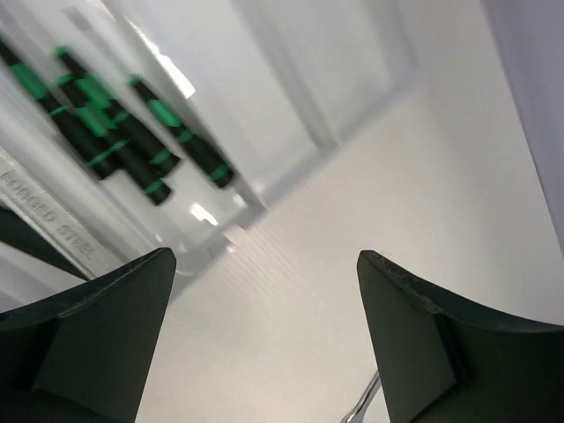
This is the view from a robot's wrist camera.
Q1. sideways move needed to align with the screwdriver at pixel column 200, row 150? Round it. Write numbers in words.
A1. Left by five centimetres

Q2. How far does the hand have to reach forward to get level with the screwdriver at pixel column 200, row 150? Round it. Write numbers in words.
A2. Eleven centimetres

